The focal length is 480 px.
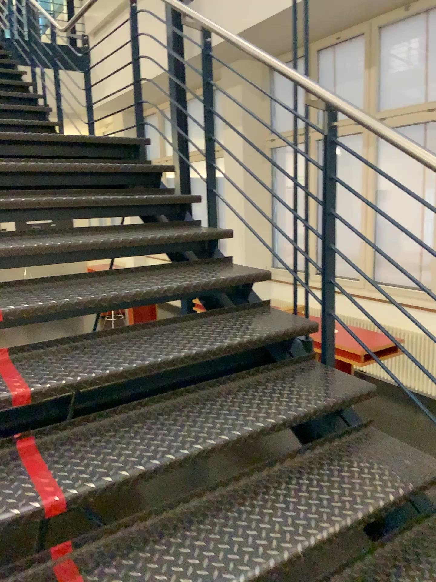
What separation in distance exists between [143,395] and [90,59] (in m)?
3.21

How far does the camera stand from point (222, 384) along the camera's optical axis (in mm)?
1747

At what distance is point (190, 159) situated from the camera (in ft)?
8.61

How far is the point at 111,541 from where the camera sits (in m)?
1.20

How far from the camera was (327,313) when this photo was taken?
190cm

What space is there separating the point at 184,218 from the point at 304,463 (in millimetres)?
1411

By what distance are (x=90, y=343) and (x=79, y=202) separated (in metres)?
0.86

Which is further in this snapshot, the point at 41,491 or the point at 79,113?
the point at 79,113

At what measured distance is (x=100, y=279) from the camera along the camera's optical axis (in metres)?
1.88

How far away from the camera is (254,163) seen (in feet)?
7.38

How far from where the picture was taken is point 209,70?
2.48 m

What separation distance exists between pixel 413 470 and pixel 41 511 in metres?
1.07

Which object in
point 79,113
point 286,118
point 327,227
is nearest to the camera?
point 327,227

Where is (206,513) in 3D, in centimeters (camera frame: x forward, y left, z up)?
(130, 3, -62)

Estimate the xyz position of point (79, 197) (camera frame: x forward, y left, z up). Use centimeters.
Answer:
(227, 65, 41)

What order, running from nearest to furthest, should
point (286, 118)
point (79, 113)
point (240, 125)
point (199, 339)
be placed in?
point (199, 339) → point (286, 118) → point (240, 125) → point (79, 113)

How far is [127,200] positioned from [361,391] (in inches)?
54.7

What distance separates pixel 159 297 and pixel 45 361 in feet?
1.78

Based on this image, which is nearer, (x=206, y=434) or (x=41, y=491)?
(x=41, y=491)

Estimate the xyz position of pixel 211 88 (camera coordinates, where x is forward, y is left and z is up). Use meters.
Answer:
(2.49, 0.03, 1.01)

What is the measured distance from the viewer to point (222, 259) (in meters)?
2.39

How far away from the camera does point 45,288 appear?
175cm

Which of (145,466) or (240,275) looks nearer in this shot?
(145,466)
